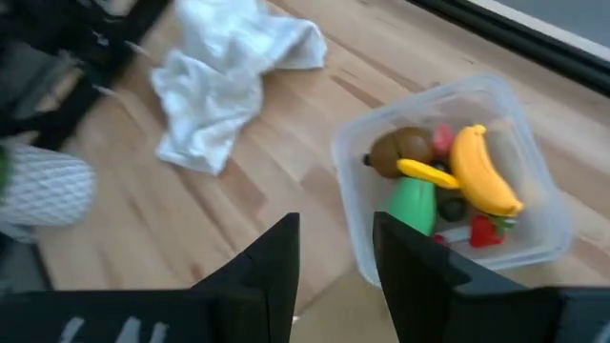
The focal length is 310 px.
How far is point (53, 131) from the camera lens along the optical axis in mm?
628

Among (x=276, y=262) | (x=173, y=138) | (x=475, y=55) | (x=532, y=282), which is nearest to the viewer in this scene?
(x=276, y=262)

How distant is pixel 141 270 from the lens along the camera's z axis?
48.8 cm

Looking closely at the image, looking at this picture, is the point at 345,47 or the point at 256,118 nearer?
the point at 345,47

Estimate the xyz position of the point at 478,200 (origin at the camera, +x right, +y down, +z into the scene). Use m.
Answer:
(0.161, 0.028, 0.297)

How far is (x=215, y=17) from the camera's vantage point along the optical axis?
487 millimetres

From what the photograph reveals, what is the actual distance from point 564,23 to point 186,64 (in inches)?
19.51

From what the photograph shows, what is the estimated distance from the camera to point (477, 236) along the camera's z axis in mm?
303

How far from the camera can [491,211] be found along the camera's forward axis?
0.293m

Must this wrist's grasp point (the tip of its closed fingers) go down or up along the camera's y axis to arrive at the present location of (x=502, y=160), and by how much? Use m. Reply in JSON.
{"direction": "up", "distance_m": 0.030}

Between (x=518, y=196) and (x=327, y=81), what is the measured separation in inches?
10.63

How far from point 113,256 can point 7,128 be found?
1.012 feet

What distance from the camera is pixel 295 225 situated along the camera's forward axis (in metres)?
0.095

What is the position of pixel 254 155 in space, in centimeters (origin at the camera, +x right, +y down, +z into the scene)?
(-8.3, -2.3, 45.3)

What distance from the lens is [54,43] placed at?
1.739 ft

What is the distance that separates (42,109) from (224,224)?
601 mm

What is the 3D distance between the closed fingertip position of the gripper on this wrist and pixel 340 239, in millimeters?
277

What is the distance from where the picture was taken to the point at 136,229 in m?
0.511

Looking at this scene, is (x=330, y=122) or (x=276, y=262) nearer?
(x=276, y=262)

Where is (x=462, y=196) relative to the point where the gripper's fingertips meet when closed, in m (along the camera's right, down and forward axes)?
(0.146, 0.007, 0.210)

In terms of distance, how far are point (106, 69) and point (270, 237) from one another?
701mm

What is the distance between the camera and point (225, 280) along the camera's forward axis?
0.201ft

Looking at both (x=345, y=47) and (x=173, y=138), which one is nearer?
(x=345, y=47)

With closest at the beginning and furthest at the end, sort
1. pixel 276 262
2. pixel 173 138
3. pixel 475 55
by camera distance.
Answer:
pixel 276 262 < pixel 475 55 < pixel 173 138

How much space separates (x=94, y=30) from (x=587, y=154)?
0.781 metres

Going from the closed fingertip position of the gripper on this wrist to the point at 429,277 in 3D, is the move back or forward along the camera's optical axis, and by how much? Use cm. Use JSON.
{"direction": "back", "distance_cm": 4.4}

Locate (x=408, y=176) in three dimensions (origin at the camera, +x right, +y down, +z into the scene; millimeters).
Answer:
(98, 5, 312)
